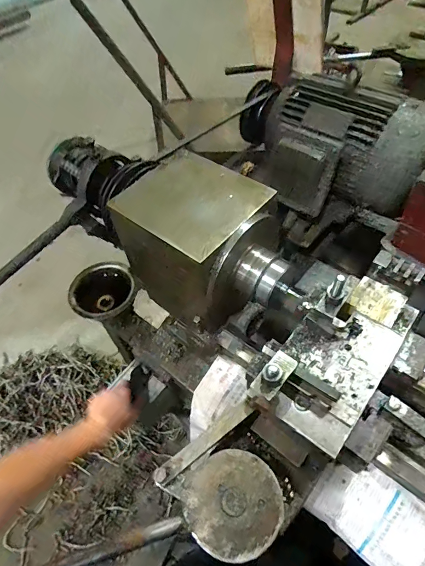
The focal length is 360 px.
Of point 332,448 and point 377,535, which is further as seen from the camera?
point 377,535

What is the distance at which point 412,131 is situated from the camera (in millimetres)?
555

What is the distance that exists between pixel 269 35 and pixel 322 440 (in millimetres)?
884

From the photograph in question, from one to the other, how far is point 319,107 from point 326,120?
2.9 cm

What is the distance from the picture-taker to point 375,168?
591mm

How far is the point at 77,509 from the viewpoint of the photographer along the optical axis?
3.788ft

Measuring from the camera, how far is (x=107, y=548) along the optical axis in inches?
43.57

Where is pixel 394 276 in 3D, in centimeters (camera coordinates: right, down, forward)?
(26.8, -1.0, 52.9)

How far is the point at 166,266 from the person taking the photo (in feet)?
1.66

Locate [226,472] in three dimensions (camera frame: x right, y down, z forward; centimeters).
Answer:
(1.5, 20.7, 39.2)

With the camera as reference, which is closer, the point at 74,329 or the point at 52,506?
the point at 52,506

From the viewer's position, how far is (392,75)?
1217 mm

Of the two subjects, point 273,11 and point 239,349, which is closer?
point 239,349

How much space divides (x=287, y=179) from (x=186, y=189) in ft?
0.80

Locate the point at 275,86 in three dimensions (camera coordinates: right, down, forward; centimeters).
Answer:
(12.7, -39.7, 72.6)

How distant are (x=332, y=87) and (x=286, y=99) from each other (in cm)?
8.7

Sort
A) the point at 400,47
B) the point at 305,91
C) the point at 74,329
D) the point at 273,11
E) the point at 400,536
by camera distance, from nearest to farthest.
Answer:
the point at 400,536, the point at 305,91, the point at 273,11, the point at 400,47, the point at 74,329

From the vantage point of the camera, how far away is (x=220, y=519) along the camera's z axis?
0.37m

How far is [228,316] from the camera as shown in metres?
0.56

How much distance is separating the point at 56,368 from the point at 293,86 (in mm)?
1174

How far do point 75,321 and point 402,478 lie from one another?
137.4 centimetres

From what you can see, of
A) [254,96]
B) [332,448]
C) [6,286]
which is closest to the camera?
[332,448]

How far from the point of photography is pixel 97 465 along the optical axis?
121.8 centimetres
